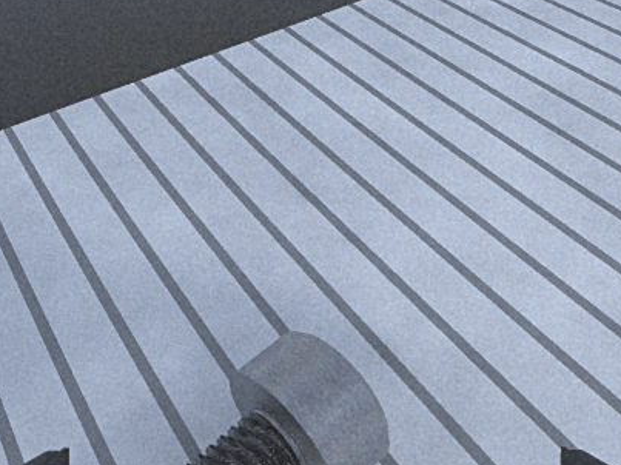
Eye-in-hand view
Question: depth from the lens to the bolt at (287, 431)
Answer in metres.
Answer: 0.154 metres

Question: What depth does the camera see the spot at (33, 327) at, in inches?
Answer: 8.5 inches

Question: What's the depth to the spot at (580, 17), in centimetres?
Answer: 33.6 centimetres

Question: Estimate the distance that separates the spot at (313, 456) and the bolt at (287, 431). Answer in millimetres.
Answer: 8 millimetres

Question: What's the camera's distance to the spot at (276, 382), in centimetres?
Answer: 15.1 centimetres

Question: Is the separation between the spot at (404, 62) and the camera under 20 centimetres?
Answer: Nope

